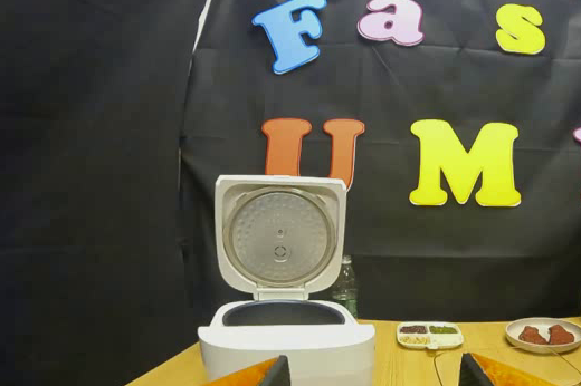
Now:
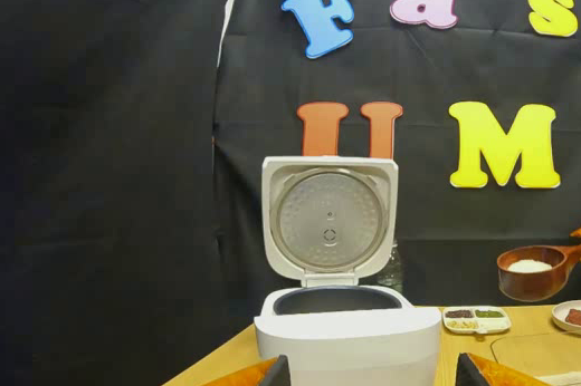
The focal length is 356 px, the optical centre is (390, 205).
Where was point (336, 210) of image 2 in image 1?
[287, 228]
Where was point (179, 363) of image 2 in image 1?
[144, 370]
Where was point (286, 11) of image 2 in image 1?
[256, 26]
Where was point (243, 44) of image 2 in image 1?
[212, 57]
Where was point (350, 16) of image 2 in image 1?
[318, 31]
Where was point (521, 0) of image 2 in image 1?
[489, 17]
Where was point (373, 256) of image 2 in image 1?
[323, 272]
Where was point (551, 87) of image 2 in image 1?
[515, 105]
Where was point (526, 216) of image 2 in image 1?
[486, 234]
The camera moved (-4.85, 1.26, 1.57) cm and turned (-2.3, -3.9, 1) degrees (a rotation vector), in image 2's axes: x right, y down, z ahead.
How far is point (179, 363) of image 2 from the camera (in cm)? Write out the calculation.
Match in image 1: (144, 370)
Lens distortion: too large to triangulate
Depth by eye ≈ 81.8 cm
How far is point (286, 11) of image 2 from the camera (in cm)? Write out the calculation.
Match in image 1: (256, 26)
Lens distortion: too large to triangulate
Depth by eye ≈ 104.9 cm
